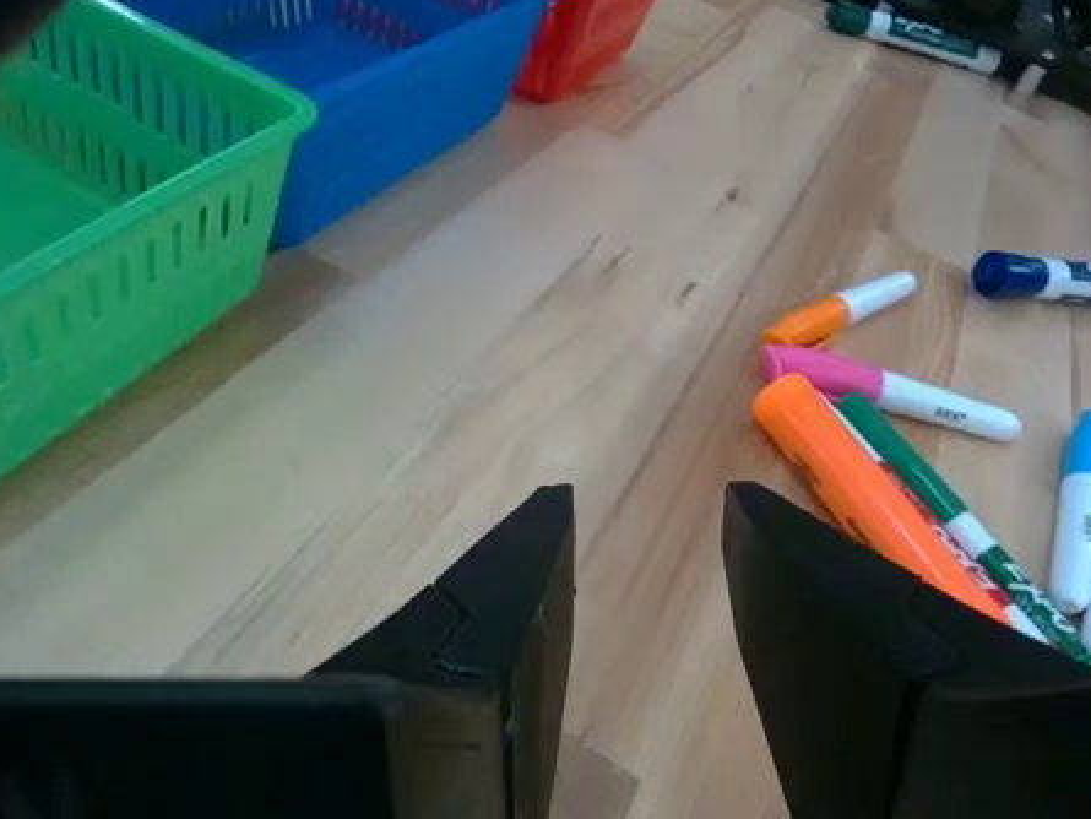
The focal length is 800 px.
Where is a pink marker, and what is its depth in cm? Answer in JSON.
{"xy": [842, 376], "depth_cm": 24.2}
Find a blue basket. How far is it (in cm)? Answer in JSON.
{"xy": [386, 20], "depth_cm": 32.1}
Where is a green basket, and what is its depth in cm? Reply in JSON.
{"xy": [30, 226], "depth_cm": 20.9}
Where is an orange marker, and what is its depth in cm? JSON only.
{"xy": [864, 499], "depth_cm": 20.3}
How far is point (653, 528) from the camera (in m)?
0.196
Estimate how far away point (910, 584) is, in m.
0.075
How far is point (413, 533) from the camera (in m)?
0.179
